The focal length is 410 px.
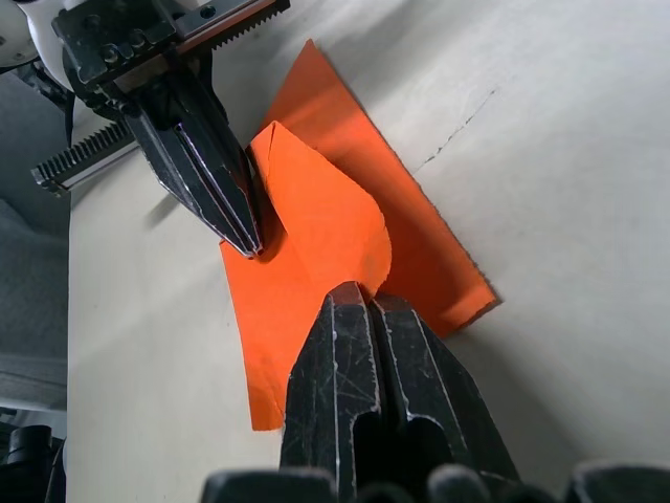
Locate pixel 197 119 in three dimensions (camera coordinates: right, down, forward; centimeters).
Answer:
(-4.7, -4.4, 13.9)

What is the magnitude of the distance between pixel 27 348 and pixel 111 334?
36.7 centimetres

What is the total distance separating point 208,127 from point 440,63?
0.257 feet

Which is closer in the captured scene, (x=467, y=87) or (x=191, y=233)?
(x=467, y=87)

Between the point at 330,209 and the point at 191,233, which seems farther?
the point at 191,233

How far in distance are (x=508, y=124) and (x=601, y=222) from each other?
0.114 ft

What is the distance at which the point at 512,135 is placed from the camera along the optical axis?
0.102 meters

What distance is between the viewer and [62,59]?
0.453ft

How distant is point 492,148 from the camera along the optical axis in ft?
0.340

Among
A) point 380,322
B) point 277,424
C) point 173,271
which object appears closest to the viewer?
point 380,322

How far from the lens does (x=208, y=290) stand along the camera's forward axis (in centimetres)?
14.3

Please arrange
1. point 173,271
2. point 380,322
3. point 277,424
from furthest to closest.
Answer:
point 173,271 → point 277,424 → point 380,322

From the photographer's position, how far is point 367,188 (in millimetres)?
124

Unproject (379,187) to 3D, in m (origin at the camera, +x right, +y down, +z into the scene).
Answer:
(0.013, -0.019, 0.122)

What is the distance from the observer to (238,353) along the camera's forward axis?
4.95 inches

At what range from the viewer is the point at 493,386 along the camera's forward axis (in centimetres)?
8.4

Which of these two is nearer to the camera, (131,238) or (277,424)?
(277,424)

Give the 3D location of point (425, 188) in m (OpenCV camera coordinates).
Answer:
(0.024, -0.017, 0.110)

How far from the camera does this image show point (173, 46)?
132 millimetres

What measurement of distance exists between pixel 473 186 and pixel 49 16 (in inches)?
6.22

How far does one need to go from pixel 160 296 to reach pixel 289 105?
0.089 meters

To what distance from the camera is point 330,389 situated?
0.061 m

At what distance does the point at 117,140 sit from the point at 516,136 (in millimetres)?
143
